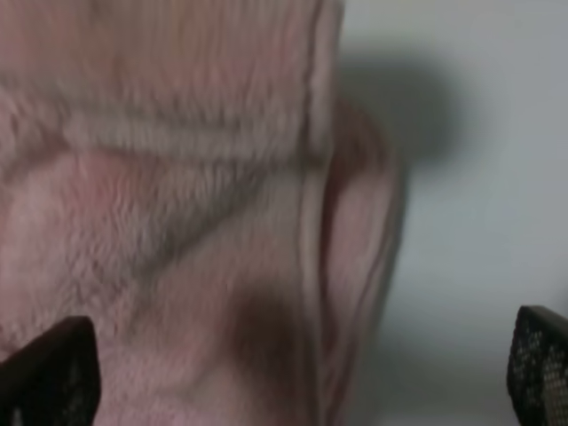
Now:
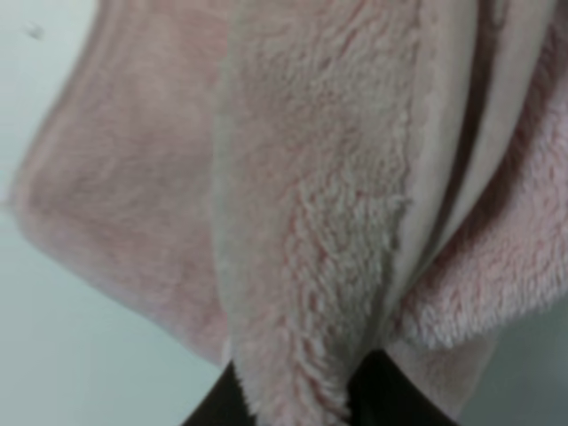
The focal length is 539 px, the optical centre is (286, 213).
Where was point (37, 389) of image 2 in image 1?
out of view
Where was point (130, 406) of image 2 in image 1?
out of view
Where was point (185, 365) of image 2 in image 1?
out of view
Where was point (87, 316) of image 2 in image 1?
out of view
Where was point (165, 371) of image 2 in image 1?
out of view
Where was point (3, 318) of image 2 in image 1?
out of view
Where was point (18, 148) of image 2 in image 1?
out of view
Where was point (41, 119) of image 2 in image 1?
out of view
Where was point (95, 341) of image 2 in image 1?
out of view
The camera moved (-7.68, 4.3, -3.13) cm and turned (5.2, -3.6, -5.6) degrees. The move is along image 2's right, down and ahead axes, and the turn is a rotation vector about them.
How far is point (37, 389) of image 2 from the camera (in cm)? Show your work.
Same point in image 1: out of view, so can't triangulate
Depth by eye ≈ 25.2 cm
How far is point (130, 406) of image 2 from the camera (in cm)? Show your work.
Same point in image 1: out of view, so can't triangulate
Depth by eye ≈ 24.9 cm
